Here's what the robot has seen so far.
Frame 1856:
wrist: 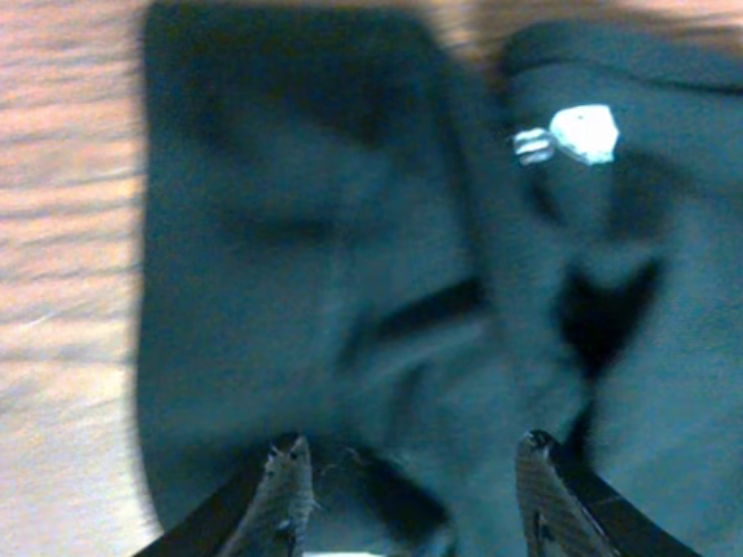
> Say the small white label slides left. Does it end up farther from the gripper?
no
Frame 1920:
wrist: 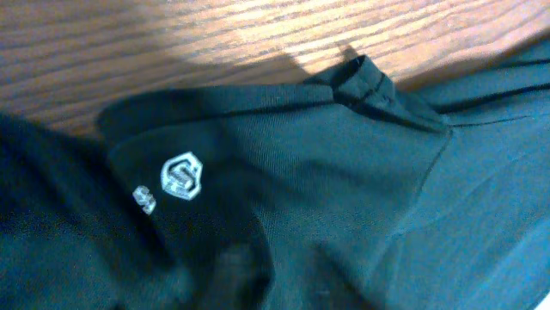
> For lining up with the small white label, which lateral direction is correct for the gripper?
left
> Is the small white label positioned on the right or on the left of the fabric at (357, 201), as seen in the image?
left
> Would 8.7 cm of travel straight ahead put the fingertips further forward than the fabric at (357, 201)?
yes
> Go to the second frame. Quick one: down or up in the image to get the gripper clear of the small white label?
down
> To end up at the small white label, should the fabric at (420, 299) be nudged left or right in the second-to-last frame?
right
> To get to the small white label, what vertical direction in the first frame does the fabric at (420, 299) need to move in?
up
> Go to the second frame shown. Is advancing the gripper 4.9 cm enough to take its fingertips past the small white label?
yes
